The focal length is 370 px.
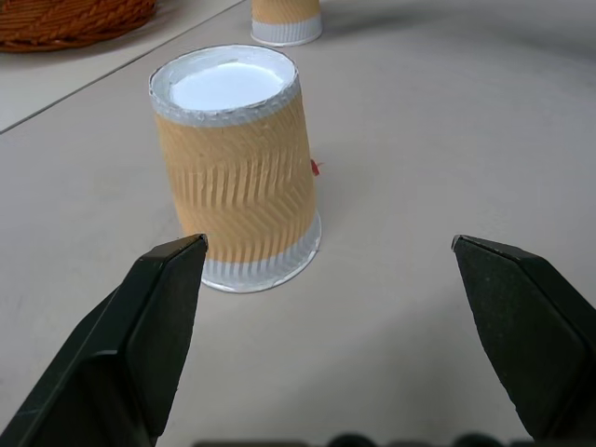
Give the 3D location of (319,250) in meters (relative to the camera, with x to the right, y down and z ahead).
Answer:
(0.011, 0.013, 0.185)

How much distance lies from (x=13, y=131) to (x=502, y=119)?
1.168ft

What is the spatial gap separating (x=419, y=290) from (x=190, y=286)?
112 millimetres

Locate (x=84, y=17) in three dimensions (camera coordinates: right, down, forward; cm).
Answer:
(-19.2, -18.6, 32.4)

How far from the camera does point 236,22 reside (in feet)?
1.286

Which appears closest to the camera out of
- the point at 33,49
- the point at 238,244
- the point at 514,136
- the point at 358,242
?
the point at 238,244

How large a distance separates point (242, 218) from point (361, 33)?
29.6 cm

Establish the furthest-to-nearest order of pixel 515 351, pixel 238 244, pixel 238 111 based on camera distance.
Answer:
1. pixel 238 244
2. pixel 238 111
3. pixel 515 351

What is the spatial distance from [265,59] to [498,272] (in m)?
0.113

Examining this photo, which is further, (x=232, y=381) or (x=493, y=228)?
(x=493, y=228)

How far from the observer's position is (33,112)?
0.286 metres

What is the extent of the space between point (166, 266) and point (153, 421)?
0.029m

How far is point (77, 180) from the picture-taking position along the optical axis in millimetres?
229

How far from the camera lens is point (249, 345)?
0.153 m

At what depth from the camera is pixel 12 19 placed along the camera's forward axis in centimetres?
31.3

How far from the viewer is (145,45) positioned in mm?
358

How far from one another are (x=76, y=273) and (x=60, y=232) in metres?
0.035

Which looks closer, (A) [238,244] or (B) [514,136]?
(A) [238,244]

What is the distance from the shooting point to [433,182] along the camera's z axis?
216 millimetres

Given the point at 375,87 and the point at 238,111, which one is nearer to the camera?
the point at 238,111

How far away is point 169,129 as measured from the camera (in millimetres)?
130

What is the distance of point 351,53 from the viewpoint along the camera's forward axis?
333 mm

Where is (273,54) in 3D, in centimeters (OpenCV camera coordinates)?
(-1.0, -6.6, 14.2)
